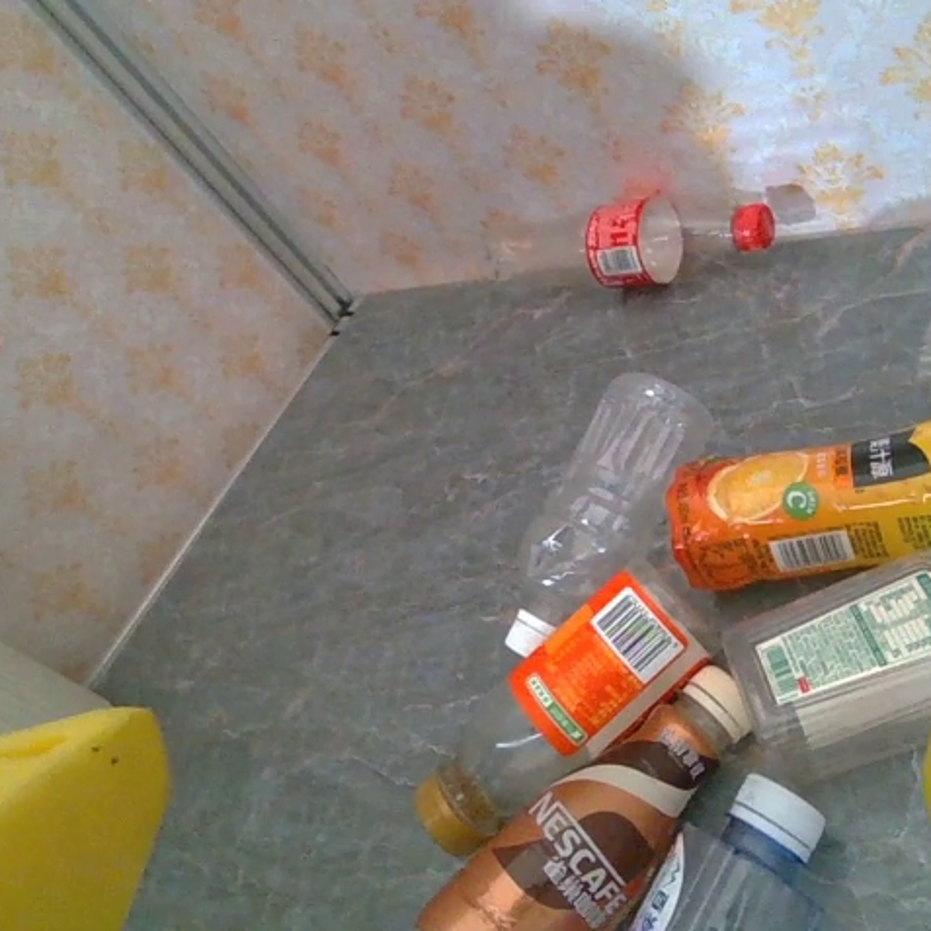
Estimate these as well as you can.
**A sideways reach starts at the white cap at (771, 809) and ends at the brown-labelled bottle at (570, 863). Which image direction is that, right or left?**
left

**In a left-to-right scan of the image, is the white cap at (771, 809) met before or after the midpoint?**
after

